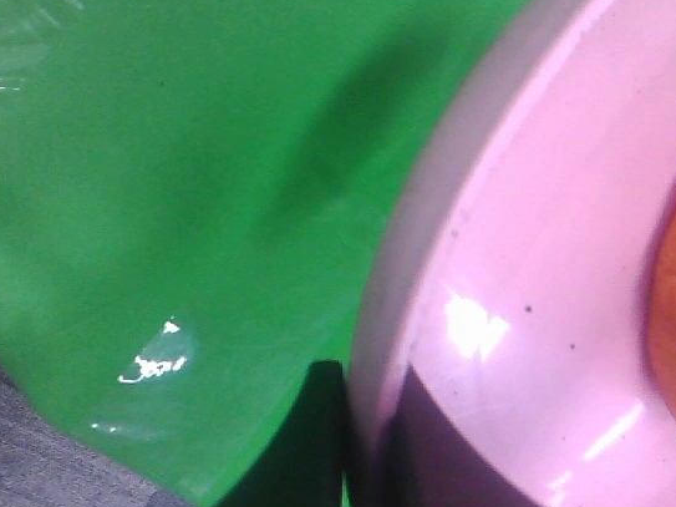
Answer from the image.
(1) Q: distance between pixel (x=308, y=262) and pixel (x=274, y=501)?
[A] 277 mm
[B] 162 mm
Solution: B
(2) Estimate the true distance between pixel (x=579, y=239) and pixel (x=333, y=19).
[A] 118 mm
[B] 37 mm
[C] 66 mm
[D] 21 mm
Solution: A
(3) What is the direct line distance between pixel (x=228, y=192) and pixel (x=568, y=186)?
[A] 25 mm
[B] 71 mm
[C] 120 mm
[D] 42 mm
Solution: C
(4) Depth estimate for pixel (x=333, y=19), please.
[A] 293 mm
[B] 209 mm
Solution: B
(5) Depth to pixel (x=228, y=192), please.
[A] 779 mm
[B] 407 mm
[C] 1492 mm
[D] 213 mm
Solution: D
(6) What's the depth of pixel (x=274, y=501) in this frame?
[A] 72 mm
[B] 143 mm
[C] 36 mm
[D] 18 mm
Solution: A
